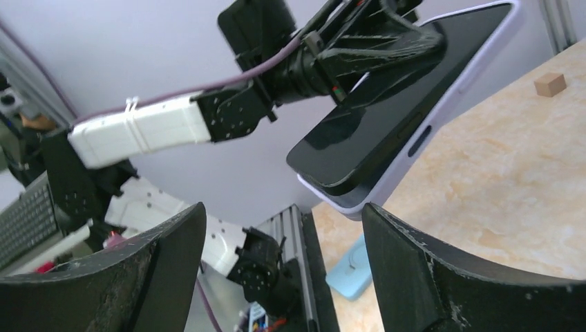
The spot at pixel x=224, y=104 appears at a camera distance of 32.2 centimeters.
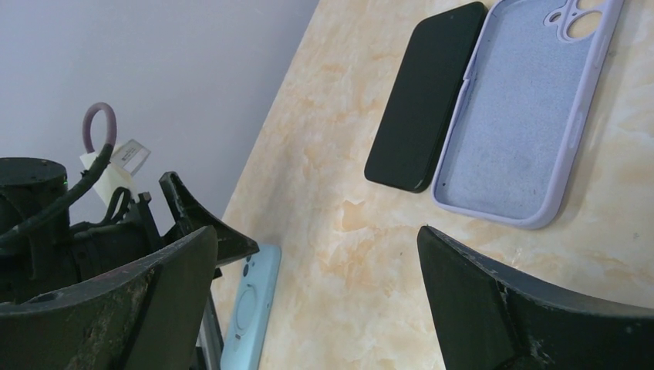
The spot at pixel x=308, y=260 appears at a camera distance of 33.1 centimeters.
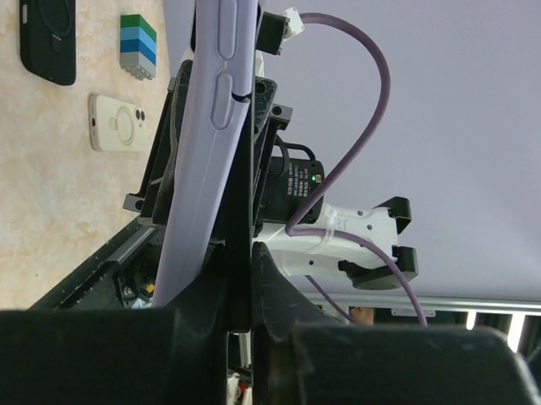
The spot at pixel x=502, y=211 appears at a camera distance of 84.1 centimeters.
